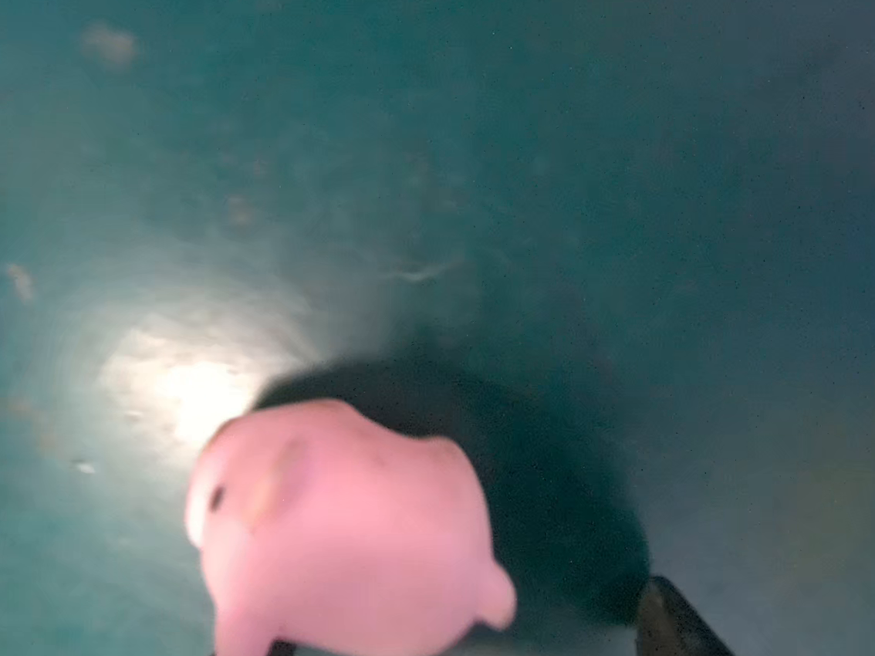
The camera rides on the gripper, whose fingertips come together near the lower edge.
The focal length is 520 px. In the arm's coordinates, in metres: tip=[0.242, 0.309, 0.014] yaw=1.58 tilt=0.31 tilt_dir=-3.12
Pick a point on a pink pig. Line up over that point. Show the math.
Pink pig: at (336, 513)
Spot straight below the gripper: (449, 615)
Error right in the picture: about -0.017 m
Error up in the picture: about 0.027 m
Picture right, in the arm's axes = (cos(yaw), sin(yaw)) = (cos(1.58), sin(1.58)) = (-0.009, 1.000)
Picture up, in the arm's axes = (-sin(yaw), cos(yaw)) = (-1.000, -0.009)
Move = error right * picture right + error up * picture up = -0.017 * (-0.009, 1.000) + 0.027 * (-1.000, -0.009) = (-0.027, -0.017) m
New position = tip + move = (0.242, 0.309) + (-0.027, -0.017) = (0.215, 0.292) m
Length of the move = sqrt((-0.027)^2 + (-0.017)^2) = 0.032 m
Lined up to begin with (within 0.02 m)? 0.032 >= 0.02, so no
